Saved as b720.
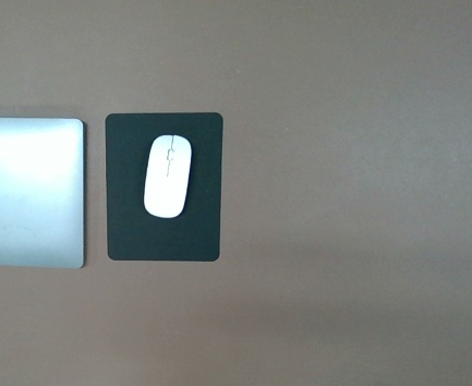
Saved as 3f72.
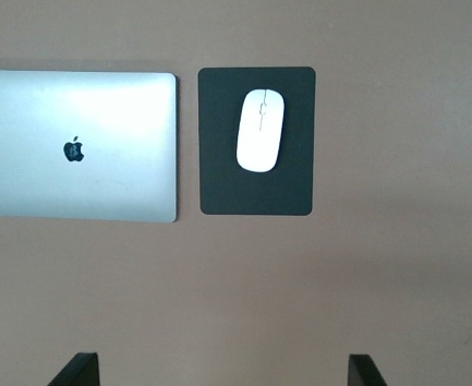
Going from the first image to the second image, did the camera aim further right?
no
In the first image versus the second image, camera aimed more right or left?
right
